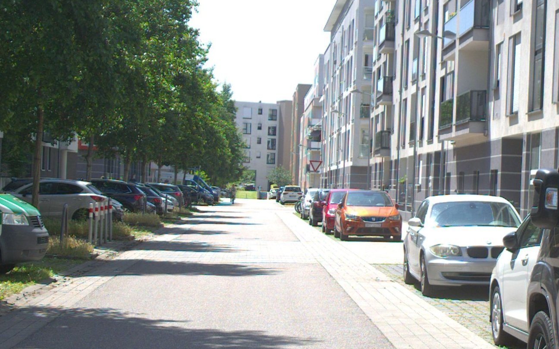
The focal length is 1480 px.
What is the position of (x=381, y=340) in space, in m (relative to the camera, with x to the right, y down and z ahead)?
(1.00, 1.61, 14.39)

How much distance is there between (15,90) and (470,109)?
20998mm

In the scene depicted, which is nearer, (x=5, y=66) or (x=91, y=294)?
(x=91, y=294)

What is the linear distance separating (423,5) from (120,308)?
55.4m

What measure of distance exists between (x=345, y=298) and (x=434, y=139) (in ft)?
144

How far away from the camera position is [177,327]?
1567 centimetres

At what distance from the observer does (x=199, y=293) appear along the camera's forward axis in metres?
20.1

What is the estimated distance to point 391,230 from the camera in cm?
4126

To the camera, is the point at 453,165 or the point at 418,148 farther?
the point at 418,148

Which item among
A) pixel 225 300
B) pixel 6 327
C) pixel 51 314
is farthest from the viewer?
pixel 225 300

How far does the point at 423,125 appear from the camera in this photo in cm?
6832

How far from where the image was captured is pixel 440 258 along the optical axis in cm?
2031

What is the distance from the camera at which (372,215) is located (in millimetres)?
41340

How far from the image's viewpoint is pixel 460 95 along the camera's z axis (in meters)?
55.1

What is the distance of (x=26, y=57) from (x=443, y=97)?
3199 cm

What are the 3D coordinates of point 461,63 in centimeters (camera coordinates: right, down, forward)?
(680, -414, 5511)

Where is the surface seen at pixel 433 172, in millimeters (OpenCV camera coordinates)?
(6712, -113, 64167)

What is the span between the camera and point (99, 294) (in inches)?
780

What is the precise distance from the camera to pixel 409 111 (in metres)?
74.8

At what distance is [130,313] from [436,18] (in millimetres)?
48621

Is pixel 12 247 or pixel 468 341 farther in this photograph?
pixel 12 247

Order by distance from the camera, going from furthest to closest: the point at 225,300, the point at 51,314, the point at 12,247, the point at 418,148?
the point at 418,148, the point at 12,247, the point at 225,300, the point at 51,314

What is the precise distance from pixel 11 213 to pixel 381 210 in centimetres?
2048
